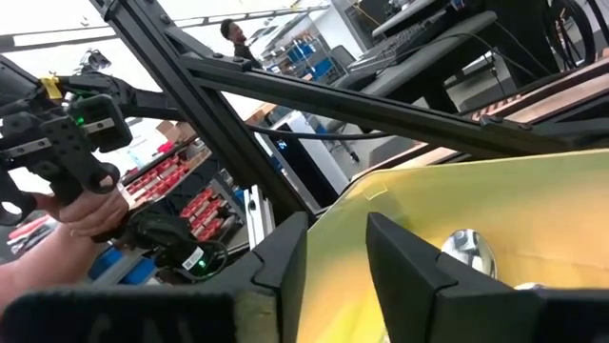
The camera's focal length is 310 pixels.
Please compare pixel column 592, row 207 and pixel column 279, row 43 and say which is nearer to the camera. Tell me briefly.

Pixel column 592, row 207 is nearer the lens.

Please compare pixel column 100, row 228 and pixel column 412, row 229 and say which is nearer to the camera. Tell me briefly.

Pixel column 412, row 229 is nearer the lens.

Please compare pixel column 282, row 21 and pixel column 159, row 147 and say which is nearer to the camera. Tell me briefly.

Pixel column 159, row 147 is nearer the lens.

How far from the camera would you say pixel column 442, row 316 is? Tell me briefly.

Somewhere near 5.7 cm.

